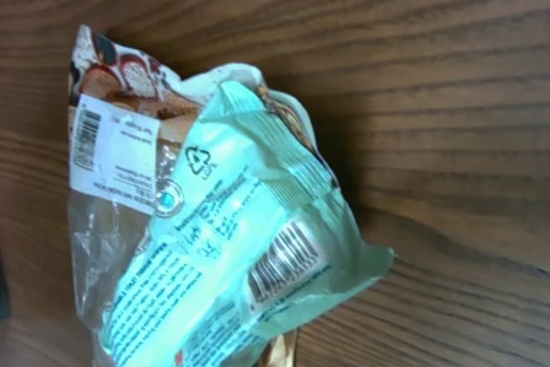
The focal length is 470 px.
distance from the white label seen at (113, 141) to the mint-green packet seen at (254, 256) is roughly 8 cm
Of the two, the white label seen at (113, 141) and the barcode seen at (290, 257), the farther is the white label.
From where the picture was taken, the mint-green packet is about 15 cm away.
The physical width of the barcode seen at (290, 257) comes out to 1 cm.
